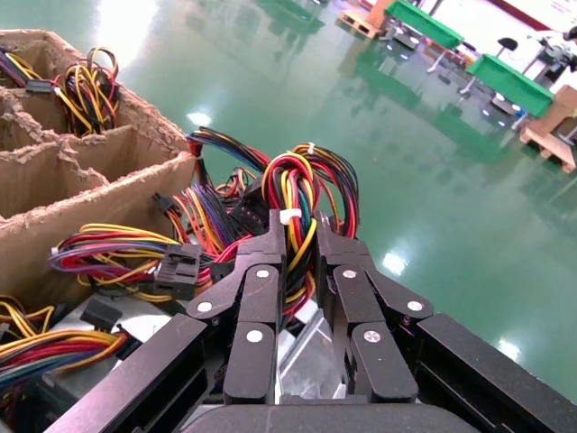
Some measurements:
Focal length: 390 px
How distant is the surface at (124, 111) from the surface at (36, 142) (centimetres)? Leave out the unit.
10.1

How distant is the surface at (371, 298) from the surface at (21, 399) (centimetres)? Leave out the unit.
26.1

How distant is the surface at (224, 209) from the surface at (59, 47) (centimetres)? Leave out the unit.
32.9

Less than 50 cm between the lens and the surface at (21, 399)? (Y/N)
Y.

